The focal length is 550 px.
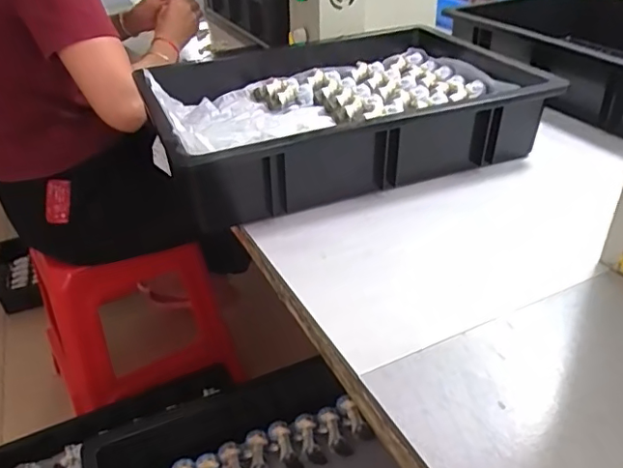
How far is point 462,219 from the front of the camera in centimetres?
58.2

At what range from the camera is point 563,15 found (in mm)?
1028

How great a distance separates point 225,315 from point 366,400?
1.03m

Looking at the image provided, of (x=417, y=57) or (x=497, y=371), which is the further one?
(x=417, y=57)

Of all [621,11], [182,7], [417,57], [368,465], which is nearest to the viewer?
[368,465]

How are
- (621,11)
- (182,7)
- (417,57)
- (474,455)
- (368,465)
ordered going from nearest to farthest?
(474,455)
(368,465)
(417,57)
(182,7)
(621,11)

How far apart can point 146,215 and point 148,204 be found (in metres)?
0.03

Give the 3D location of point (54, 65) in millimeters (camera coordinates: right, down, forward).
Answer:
(-390, -256, 808)

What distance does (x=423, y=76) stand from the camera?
0.77 meters

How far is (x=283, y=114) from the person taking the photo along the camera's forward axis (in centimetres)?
72.3

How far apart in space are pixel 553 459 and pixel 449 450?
0.205ft

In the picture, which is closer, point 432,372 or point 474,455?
point 474,455

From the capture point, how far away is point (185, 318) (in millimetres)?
1333

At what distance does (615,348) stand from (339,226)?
258mm

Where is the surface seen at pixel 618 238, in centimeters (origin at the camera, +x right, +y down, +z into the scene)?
(26.2, 0.4, 48.3)

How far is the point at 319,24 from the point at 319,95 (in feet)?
0.56

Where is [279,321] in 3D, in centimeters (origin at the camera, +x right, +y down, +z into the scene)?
(-8.2, 22.4, 140.0)

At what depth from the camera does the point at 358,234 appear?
546mm

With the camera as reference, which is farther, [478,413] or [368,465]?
[368,465]

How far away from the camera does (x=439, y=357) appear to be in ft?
1.36

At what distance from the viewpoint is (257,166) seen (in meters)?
0.52

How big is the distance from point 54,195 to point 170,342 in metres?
0.55

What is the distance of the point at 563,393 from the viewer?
15.20 inches
